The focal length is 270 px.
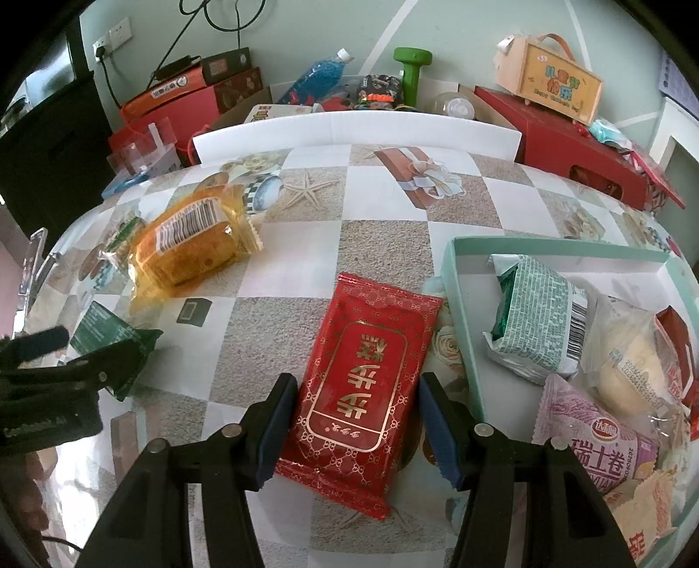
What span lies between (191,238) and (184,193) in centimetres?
13.3

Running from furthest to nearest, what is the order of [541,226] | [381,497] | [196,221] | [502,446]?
[541,226]
[196,221]
[381,497]
[502,446]

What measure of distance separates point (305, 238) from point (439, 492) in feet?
0.56

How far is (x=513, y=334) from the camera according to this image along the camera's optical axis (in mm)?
106

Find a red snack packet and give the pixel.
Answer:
[367,380]

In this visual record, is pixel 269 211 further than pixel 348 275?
Yes

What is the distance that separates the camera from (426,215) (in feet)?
0.60

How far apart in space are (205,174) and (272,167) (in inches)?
3.23

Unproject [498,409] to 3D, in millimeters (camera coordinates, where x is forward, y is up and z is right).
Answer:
(111, -49, 71)

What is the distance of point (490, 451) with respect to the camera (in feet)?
0.21

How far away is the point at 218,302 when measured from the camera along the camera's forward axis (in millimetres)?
155

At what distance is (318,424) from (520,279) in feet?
0.39

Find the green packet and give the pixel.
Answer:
(109, 331)

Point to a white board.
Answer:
(349,127)

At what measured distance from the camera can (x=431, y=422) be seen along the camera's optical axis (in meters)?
0.09

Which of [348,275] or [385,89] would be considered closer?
[348,275]

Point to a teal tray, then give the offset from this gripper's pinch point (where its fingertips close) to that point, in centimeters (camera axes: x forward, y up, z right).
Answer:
(454, 279), offset (-0.6, 5.0, 4.7)

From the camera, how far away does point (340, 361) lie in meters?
0.12

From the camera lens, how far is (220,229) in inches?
5.53

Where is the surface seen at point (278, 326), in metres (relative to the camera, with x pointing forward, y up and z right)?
(0.145, -0.010, -0.041)

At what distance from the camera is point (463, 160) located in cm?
22.2
